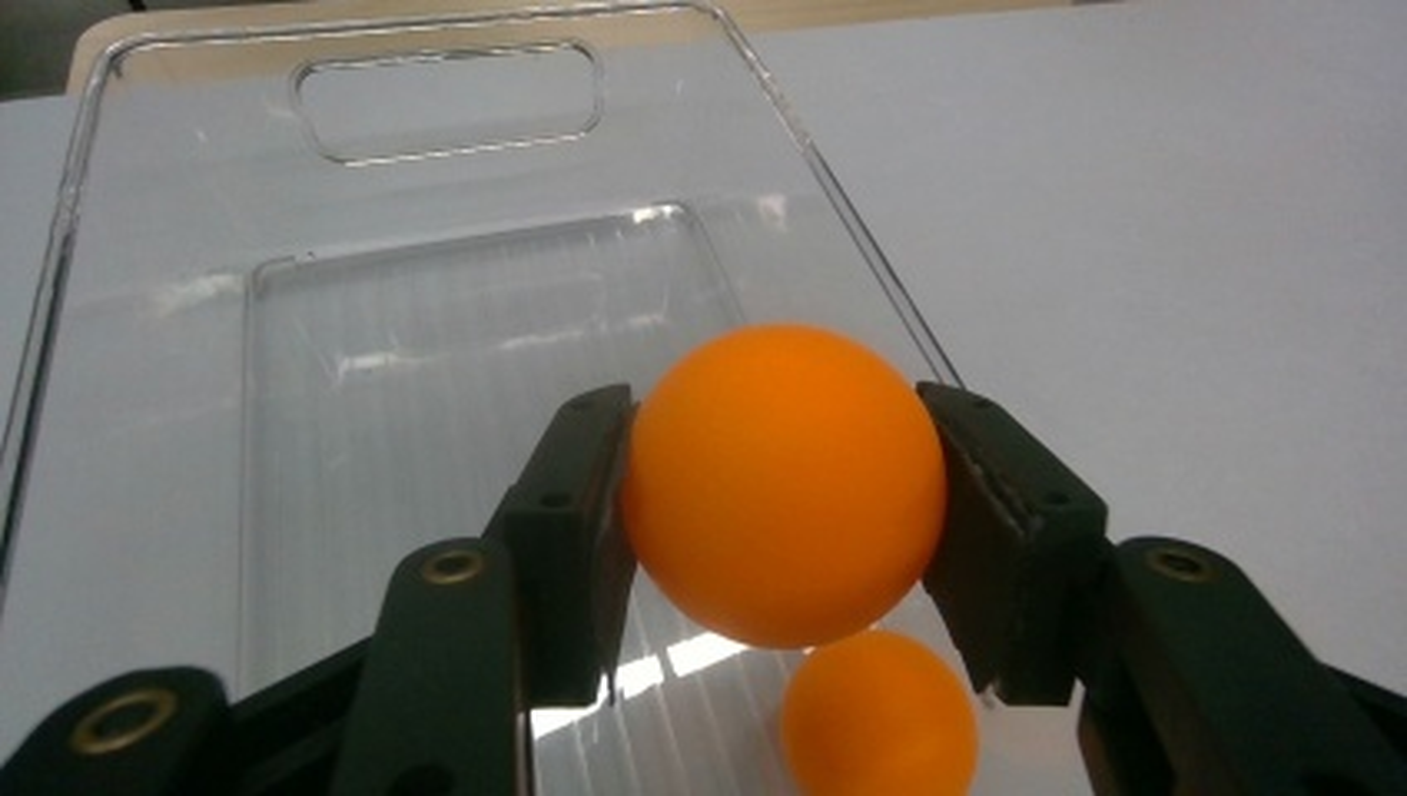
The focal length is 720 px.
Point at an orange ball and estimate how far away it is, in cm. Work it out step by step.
Position in the image: (784, 489)
Edges: (783, 326), (783, 645)
Size in the image = 645 − 326 = 319 px
True size ≈ 3.2 cm
Depth = focal length × true size / size in the image = 720 × 3.2 / 319 = 7.2 cm
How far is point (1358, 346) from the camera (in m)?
0.263
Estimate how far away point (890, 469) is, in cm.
6.8
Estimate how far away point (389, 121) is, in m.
0.275
